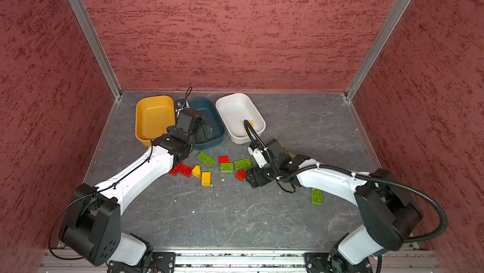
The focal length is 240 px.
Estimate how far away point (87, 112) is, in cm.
101.3
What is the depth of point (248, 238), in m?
0.812
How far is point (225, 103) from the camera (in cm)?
114.2
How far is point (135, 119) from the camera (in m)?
1.044
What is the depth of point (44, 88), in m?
0.764
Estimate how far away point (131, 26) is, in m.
0.997
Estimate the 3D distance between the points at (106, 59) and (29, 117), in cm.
48.9
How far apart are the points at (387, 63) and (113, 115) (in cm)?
125.1
